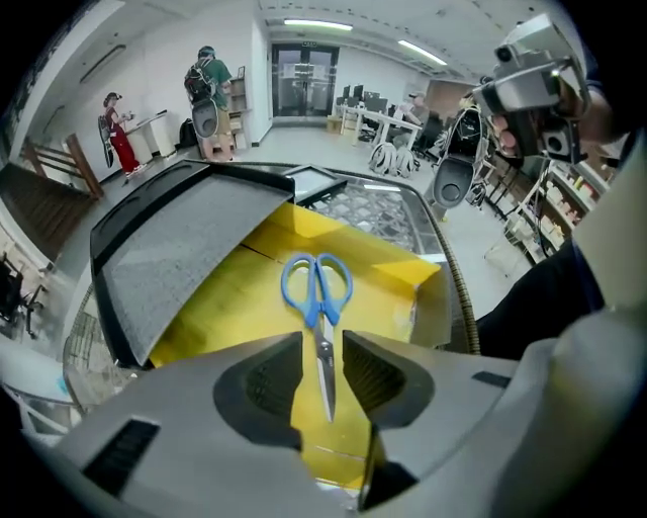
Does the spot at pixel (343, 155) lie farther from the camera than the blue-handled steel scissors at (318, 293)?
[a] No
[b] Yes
[b]
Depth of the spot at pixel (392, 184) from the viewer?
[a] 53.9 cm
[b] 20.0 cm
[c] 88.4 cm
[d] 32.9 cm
[d]
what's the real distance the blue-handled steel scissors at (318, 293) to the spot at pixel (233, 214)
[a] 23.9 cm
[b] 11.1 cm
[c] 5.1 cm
[b]
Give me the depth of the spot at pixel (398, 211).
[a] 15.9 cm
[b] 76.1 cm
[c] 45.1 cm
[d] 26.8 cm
[d]
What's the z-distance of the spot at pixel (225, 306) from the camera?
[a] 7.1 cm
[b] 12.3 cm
[b]
